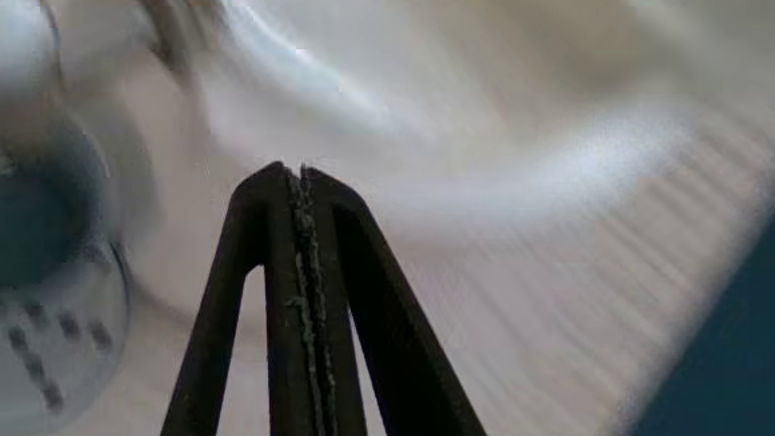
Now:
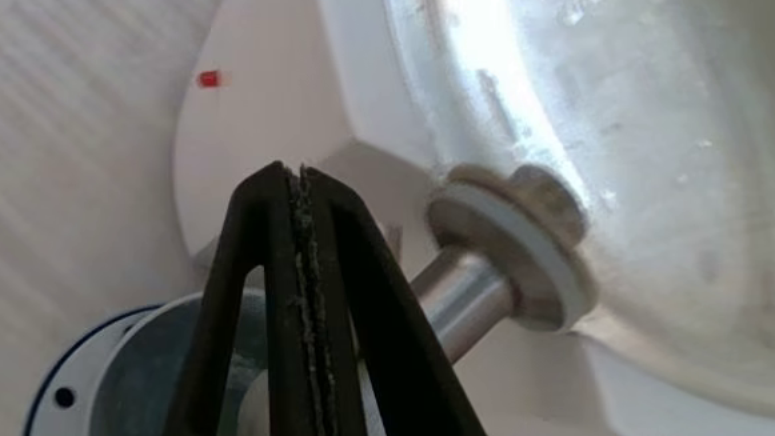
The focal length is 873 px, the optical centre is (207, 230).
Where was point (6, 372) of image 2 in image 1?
out of view
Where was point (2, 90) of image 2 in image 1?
out of view
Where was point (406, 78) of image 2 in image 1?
out of view
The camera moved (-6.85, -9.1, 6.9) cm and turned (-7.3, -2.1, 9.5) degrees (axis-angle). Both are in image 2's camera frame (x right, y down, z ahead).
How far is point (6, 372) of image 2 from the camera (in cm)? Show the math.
Match in image 1: out of view, so can't triangulate
Depth ≈ 37.1 cm
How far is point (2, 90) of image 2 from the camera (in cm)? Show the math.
Match in image 1: out of view, so can't triangulate
Depth ≈ 38.7 cm
